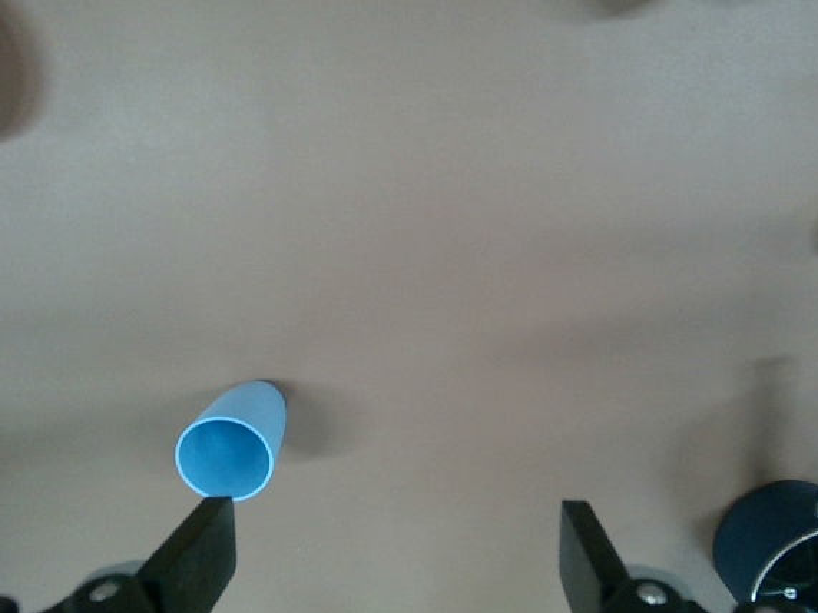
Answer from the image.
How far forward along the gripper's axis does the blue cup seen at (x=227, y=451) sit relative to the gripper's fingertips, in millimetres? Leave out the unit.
332
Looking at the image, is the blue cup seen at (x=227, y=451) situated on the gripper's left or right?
left
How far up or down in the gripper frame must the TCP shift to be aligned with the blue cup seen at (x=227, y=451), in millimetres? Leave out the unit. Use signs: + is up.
-107
